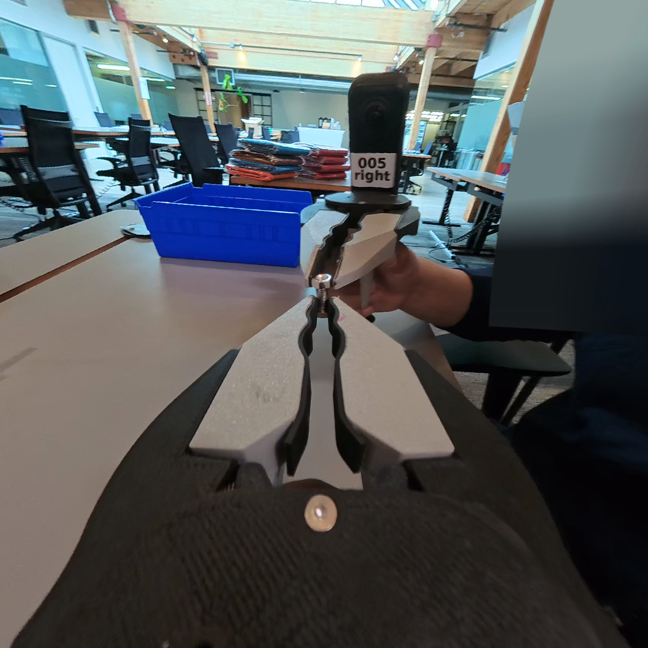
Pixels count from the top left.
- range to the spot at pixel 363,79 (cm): 19.5
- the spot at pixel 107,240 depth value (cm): 56.8
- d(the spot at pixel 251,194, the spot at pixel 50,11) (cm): 842.7
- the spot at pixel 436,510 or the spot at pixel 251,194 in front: spot at pixel 436,510
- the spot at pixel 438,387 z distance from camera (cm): 8.1
